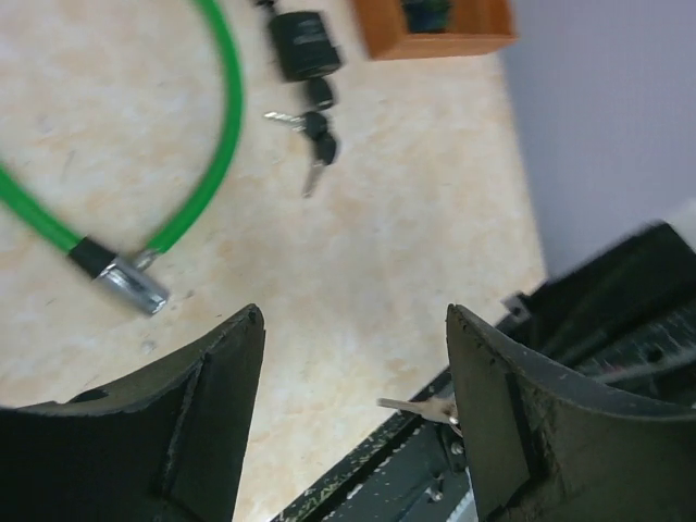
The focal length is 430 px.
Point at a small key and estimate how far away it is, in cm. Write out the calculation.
Pixel: (318, 87)
Edges: (313, 79), (326, 109)
Size in pixels = √((326 - 313)² + (109 - 79)²) = 33 px
Physical size ≈ 2.6 cm
Depth = focal length · physical size / size in pixels = 430 · 2.6 / 33 = 33.9 cm
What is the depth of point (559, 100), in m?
0.64
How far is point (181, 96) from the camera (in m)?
0.30
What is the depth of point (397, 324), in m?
0.44
